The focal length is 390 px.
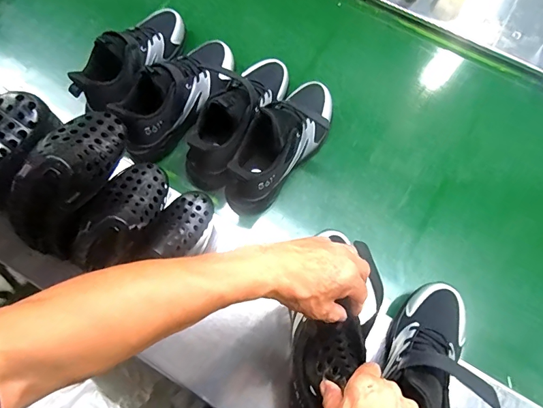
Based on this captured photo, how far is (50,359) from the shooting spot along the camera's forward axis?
273 mm

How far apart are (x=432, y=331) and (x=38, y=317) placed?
17.68 inches

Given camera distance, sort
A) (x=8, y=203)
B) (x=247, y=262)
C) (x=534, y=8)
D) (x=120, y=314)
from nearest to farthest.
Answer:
(x=120, y=314) → (x=247, y=262) → (x=8, y=203) → (x=534, y=8)

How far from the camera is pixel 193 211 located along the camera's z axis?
546 mm

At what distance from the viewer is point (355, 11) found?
0.796 meters

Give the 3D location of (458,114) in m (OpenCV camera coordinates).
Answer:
(0.349, -0.167, 0.720)

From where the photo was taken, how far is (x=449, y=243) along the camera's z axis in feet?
2.099

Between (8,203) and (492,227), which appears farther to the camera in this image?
(492,227)

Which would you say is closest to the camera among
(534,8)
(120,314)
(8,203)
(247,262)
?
(120,314)

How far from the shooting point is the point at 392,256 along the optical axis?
0.642 m

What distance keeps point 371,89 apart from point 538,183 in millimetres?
340

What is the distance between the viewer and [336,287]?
1.245ft

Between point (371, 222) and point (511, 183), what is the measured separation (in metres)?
0.262

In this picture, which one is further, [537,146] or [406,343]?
[537,146]

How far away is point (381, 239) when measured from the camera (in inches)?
25.57

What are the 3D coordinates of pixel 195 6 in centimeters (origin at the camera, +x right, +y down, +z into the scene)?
(-16.1, -41.7, 82.8)

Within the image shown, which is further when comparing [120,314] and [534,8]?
[534,8]

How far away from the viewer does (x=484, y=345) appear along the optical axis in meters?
0.585

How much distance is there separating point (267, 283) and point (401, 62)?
1.875ft

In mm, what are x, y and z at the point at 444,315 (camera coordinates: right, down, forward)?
(239, 153, 533)

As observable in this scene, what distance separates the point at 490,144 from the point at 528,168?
0.254 feet

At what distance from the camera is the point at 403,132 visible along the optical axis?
2.324 feet

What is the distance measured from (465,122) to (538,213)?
0.201 m
